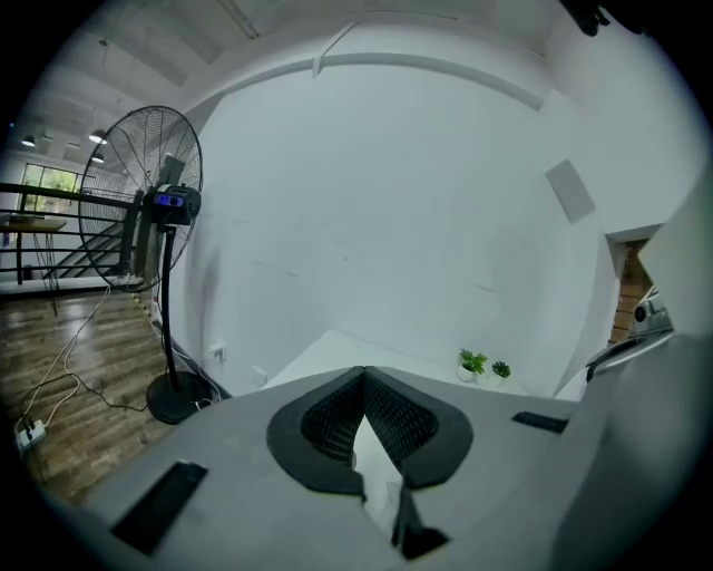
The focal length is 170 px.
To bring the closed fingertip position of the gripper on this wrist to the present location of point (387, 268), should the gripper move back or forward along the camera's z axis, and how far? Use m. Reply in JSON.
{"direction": "forward", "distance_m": 0.425}

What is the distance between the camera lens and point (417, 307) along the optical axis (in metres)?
0.522

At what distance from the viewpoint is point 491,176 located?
1.463 feet

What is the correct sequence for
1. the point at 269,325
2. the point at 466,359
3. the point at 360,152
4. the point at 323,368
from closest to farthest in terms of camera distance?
the point at 323,368, the point at 466,359, the point at 360,152, the point at 269,325

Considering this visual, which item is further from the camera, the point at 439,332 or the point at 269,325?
the point at 269,325

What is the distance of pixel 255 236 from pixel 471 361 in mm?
915

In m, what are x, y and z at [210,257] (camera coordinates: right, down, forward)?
(-0.768, -0.149, 0.690)

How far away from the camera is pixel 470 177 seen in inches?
18.23

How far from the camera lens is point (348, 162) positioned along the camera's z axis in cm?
53.9

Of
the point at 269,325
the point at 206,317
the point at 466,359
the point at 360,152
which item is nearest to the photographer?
the point at 466,359

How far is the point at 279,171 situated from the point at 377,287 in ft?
2.087

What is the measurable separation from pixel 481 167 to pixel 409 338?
661mm

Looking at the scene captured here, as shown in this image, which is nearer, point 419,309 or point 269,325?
point 419,309

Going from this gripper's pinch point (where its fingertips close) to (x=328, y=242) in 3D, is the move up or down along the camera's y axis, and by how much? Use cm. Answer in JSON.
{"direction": "up", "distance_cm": 20.5}

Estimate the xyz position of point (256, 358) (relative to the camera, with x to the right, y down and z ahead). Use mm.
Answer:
(-460, 324, 650)

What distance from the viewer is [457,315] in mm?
498

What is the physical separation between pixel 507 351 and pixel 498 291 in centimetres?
22.6

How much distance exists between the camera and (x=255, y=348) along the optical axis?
2.126 feet

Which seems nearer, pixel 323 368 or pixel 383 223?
pixel 323 368

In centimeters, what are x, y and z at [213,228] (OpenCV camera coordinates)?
(-75.4, -29.9, 68.1)

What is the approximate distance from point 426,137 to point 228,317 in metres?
1.127

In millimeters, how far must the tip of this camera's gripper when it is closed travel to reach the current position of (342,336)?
455

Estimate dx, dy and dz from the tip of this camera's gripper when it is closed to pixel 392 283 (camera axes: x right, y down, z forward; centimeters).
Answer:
(9.7, -6.1, 42.3)

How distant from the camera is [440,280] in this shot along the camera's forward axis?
505 millimetres

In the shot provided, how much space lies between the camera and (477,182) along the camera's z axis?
1.507 feet

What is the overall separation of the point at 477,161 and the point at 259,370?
1.231 m

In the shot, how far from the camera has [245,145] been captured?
0.630 m
